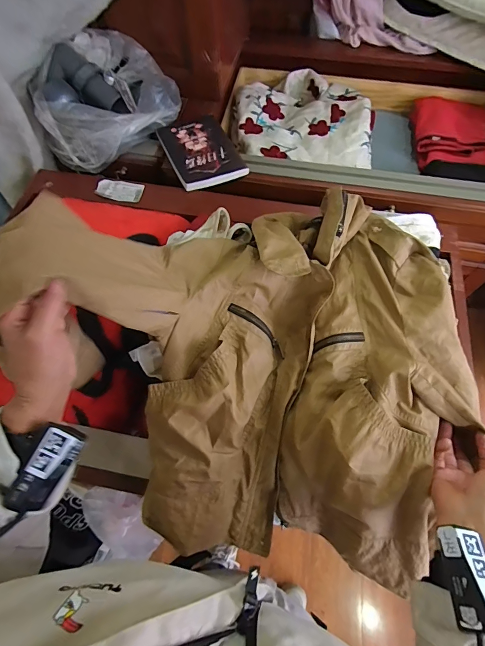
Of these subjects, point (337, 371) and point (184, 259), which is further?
point (184, 259)

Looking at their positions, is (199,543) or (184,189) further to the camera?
(184,189)

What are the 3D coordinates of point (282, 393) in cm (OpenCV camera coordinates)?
(5.2, 9.1, 44.7)

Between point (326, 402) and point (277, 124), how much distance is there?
32.20 inches

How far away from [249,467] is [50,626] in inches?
11.64

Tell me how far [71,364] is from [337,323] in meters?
0.321

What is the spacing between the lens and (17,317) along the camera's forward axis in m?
0.301

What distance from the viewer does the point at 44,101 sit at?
0.671 m

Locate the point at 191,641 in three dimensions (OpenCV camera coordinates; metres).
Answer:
(-0.029, 0.177, 0.190)

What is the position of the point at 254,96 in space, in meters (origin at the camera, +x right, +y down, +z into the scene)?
(0.031, -0.607, 0.917)

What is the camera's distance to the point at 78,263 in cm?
34.0

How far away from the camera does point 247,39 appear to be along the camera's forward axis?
958mm

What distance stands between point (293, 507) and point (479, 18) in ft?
3.915

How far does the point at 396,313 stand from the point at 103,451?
455mm

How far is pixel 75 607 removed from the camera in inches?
7.82

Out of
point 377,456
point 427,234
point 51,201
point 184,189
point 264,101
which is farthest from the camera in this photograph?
point 264,101

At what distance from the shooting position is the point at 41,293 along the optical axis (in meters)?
0.303

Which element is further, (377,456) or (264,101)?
(264,101)

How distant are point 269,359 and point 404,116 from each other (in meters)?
0.992

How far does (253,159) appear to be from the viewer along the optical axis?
781mm

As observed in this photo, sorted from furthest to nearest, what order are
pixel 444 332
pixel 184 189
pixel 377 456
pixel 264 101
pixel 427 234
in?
pixel 264 101 > pixel 184 189 > pixel 427 234 > pixel 444 332 > pixel 377 456

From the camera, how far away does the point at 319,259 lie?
1.525 ft

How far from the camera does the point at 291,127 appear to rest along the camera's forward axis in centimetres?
92.3
